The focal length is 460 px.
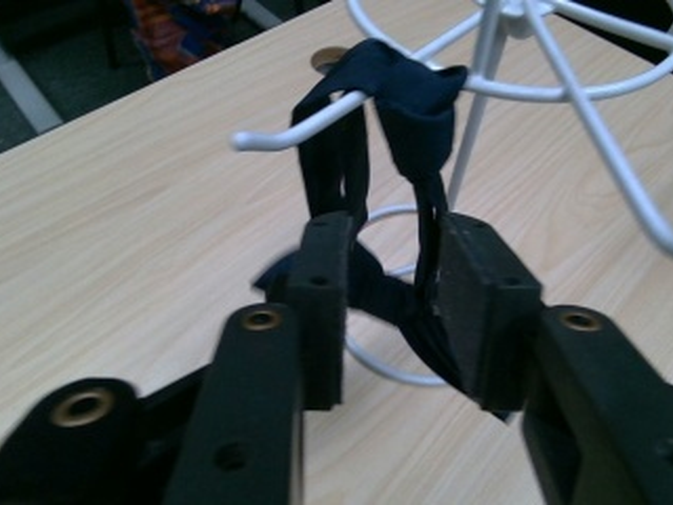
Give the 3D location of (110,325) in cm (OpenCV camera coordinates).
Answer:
(-14.2, 4.6, 29.6)

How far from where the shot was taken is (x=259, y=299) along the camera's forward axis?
305mm

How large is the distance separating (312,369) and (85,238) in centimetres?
30.5

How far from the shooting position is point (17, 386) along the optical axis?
275mm

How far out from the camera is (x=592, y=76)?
442 mm

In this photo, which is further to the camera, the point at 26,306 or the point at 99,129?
the point at 99,129

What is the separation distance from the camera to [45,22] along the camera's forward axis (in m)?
1.579

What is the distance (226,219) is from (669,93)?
17.41 inches

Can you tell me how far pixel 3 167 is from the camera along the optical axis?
0.369 m

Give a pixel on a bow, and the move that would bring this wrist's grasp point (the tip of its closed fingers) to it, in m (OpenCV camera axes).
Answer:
(413, 95), offset (0.005, -0.046, 0.017)

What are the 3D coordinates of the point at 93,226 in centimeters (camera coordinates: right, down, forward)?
(-17.4, -1.9, 33.8)

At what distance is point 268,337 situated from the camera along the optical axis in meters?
0.072

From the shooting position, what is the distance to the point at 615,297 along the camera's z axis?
30.7 cm

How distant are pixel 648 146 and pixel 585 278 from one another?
17.0 cm

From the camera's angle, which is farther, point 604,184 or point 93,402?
point 604,184

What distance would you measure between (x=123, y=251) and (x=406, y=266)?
19.8 centimetres

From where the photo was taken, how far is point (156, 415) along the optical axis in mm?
69

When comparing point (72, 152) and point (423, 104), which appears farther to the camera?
point (72, 152)
